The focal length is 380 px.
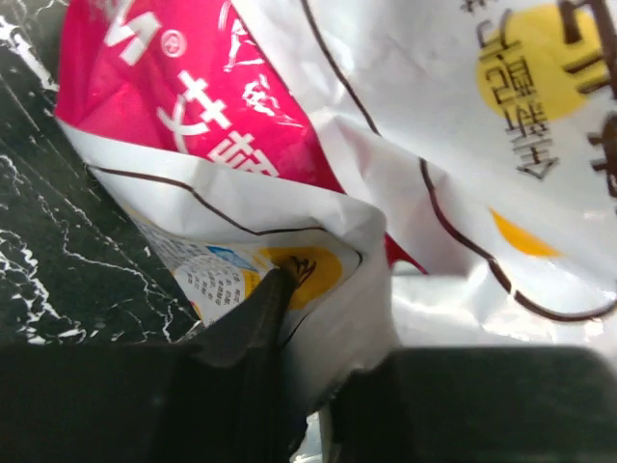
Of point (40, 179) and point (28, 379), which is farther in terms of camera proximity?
point (40, 179)

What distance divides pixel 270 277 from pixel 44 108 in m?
0.189

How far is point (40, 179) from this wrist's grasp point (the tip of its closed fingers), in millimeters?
189

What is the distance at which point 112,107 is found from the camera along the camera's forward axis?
0.460ft

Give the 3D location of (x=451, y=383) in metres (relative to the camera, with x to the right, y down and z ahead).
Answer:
(0.013, 0.013, 0.032)

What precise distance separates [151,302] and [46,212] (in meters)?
0.107

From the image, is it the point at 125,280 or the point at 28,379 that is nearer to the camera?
the point at 28,379

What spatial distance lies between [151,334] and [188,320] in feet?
0.107

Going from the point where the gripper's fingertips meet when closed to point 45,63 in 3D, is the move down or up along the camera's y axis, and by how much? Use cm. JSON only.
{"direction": "up", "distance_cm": 11.6}

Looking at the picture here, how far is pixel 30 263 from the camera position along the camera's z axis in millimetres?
249

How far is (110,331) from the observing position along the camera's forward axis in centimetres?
30.2

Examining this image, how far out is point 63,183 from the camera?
9.49 inches

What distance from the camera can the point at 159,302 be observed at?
12.47 inches

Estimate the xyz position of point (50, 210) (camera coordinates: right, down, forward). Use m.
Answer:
(-0.163, -0.016, 0.243)

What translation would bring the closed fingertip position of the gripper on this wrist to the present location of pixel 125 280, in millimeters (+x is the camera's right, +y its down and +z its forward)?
(-135, 17, 143)

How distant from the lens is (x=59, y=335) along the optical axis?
280mm

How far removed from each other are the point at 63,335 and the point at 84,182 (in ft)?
0.394

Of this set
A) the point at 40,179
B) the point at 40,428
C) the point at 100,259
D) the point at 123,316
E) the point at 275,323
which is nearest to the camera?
the point at 40,428

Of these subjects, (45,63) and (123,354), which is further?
(45,63)

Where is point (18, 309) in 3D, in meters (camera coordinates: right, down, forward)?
(-0.194, 0.051, 0.256)

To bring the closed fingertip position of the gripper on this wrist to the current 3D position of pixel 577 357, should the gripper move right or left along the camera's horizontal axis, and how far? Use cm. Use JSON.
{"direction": "right", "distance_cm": 2.7}

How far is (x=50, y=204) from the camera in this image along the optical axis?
242mm

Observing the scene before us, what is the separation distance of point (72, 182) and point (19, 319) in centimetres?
10.5

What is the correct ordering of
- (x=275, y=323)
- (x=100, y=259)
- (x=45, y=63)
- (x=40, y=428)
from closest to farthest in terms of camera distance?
1. (x=40, y=428)
2. (x=275, y=323)
3. (x=45, y=63)
4. (x=100, y=259)

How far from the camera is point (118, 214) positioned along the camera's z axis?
269 millimetres

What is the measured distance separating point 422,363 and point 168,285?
12.13 inches

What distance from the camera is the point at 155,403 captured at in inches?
1.20
